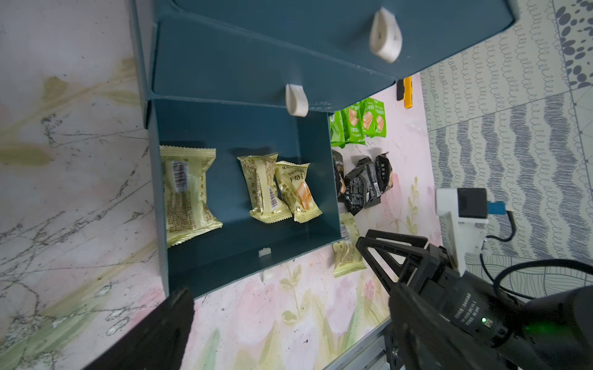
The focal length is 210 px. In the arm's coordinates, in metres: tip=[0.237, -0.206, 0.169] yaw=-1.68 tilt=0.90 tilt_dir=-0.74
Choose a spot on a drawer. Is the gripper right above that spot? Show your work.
Drawer: at (202, 264)
Going straight down, the gripper lands at: (205, 259)
Gap right in the image: about -0.003 m
Gap up in the image: about -0.003 m
Image right, in the arm's axes = (cos(yaw), sin(yaw)) = (cos(-1.68), sin(-1.68)) = (-0.109, -0.994)
Image up, in the arm's axes = (-sin(yaw), cos(yaw)) = (0.994, -0.109)
Move = gap right * image right + gap up * image up = -0.003 * (-0.109, -0.994) + (-0.003) * (0.994, -0.109) = (-0.003, 0.003) m
Target = tip + move = (0.237, -0.206) + (-0.003, 0.003) = (0.234, -0.203) m
Length of the move = sqrt((-0.003)^2 + 0.003^2) = 0.004 m
Lined up (within 0.02 m)? 0.004 < 0.02, so yes
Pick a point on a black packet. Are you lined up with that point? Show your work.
Black packet: at (384, 168)
Going straight down, the gripper lands at: (205, 259)
Gap right in the image: about 0.312 m
Gap up in the image: about 0.134 m
Image right, in the arm's axes = (cos(yaw), sin(yaw)) = (cos(-1.68), sin(-1.68)) = (-0.109, -0.994)
Image up, in the arm's axes = (-sin(yaw), cos(yaw)) = (0.994, -0.109)
Move = gap right * image right + gap up * image up = 0.312 * (-0.109, -0.994) + 0.134 * (0.994, -0.109) = (0.099, -0.325) m
Target = tip + move = (0.237, -0.206) + (0.099, -0.325) = (0.336, -0.531) m
Length of the move = sqrt(0.099^2 + (-0.325)^2) = 0.340 m
Lined up (within 0.02 m)? 0.340 >= 0.02, so no
